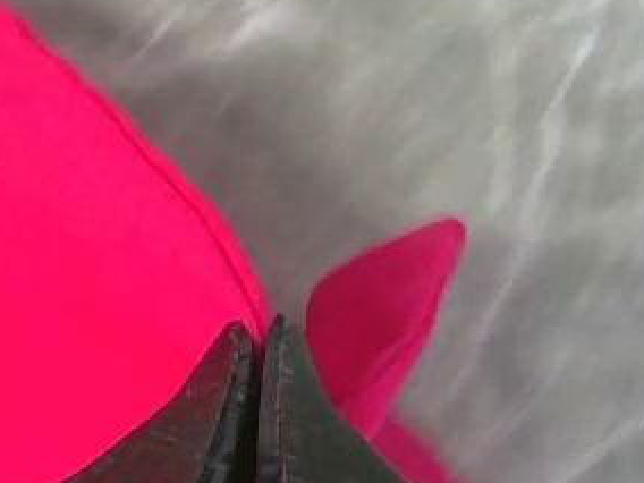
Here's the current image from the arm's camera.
What's the depth to the surface at x=37, y=103?
A) 25.3 cm B) 49.3 cm

A)

i need the depth for the surface at x=270, y=300
A) 8.6 cm B) 18.3 cm C) 26.7 cm D) 12.5 cm

C)

How far away does the surface at x=82, y=370 sit from the point where this was shot?
A) 36.6 cm B) 26.0 cm C) 13.2 cm D) 18.5 cm

B)

Does the surface at x=148, y=431 lie beyond 20 cm of the camera?
A) No B) Yes

A)

how far away is the surface at x=37, y=103 from the surface at x=472, y=3
A) 8.3 cm B) 13.0 cm

B)

is the surface at x=30, y=166 closer than 40 cm to the camera
A) Yes B) No

A)

Please determine how far apart the surface at x=187, y=89 and the surface at x=82, y=370 are.
A) 8.8 cm B) 18.1 cm

A)

what depth is the surface at x=187, y=89 at
A) 26.0 cm B) 5.7 cm C) 12.2 cm D) 2.7 cm

A)

